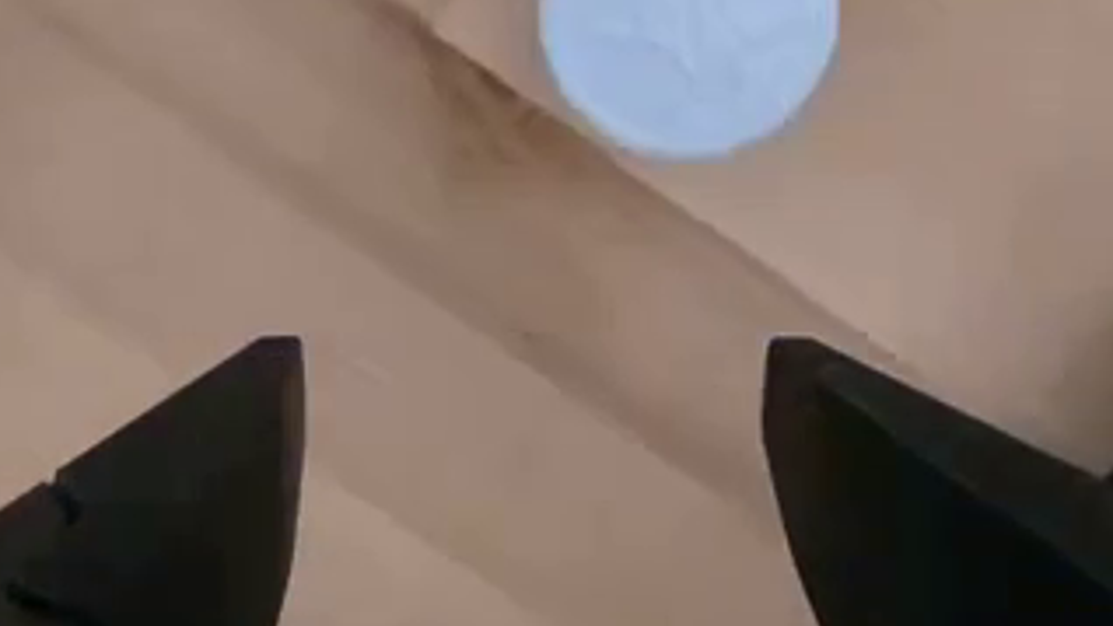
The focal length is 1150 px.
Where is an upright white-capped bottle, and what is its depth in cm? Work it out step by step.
Pixel: (694, 8)
Endpoints: (537, 8), (838, 8)
Span in pixels = 838 − 537 = 301 px
Actual span ≈ 3.8 cm
Distance = focal length × actual span / span in pixels = 1150 × 3.8 / 301 = 14.5 cm
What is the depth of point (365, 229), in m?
0.233
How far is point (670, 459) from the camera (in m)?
0.236
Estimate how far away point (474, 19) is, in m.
0.223
